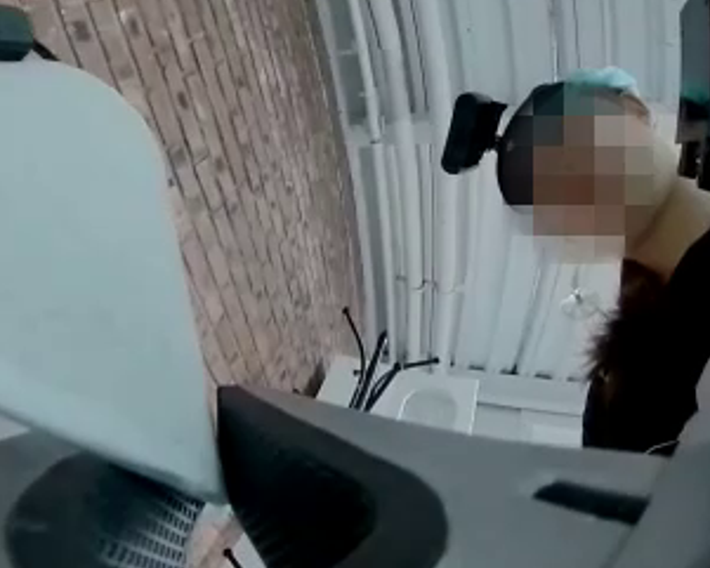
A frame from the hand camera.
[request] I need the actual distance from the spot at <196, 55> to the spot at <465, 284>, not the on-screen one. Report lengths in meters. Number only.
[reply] 2.10
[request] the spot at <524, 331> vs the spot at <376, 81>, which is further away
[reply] spot at <524, 331>
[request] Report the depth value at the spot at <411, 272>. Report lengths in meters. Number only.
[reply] 1.91
